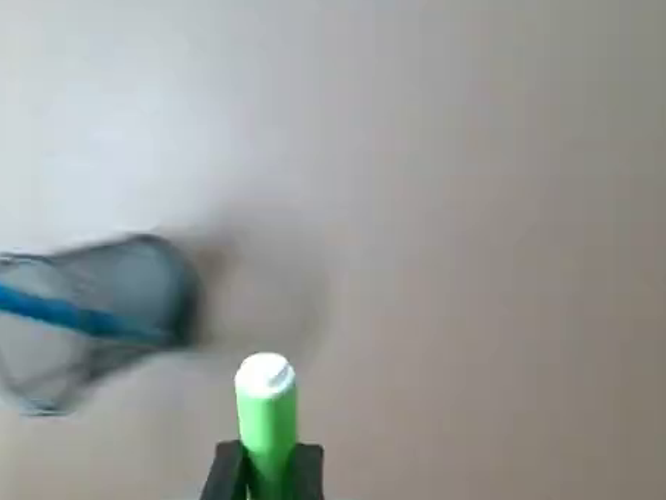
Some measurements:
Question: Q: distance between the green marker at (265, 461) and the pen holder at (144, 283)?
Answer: approximately 211 millimeters

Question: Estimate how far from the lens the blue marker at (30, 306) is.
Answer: approximately 286 millimeters

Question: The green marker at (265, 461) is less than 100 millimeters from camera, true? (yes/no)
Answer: no

